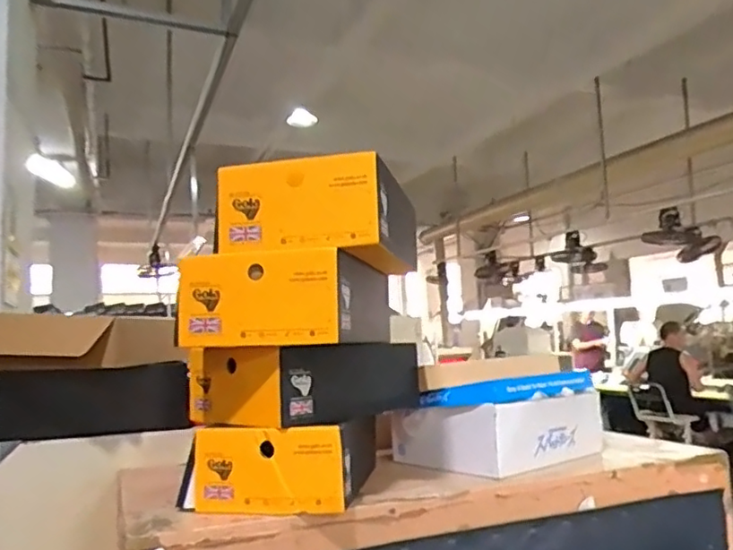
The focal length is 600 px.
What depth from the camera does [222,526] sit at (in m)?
0.720

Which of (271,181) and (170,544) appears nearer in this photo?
(170,544)

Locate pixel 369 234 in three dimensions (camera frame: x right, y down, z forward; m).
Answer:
(0.004, -0.050, 0.744)

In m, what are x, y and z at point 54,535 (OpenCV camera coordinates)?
(-0.525, 0.438, 1.013)

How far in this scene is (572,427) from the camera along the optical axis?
1021mm

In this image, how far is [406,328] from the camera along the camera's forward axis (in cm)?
216.6

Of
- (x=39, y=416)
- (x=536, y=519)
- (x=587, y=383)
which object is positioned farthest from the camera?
(x=587, y=383)

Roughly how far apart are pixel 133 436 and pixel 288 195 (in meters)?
0.547

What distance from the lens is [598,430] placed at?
3.525 ft

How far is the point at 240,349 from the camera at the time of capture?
31.41 inches

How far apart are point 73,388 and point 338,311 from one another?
51.5 centimetres

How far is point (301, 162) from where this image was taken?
77.7 cm

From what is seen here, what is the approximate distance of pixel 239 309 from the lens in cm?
77.0

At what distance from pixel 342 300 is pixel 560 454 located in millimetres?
509

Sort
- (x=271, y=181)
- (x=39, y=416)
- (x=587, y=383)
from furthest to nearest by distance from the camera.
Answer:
(x=587, y=383) > (x=39, y=416) > (x=271, y=181)

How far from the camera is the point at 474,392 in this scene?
95.7 centimetres

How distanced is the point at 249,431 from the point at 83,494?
44.6 centimetres

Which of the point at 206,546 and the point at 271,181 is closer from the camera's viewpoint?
the point at 206,546

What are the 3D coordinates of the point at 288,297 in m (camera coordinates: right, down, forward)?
(-0.098, 0.029, 0.755)

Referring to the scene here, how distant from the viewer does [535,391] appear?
99.1 cm

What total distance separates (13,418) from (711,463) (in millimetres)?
1173

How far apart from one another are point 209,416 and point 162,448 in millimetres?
247

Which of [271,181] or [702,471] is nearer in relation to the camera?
[271,181]
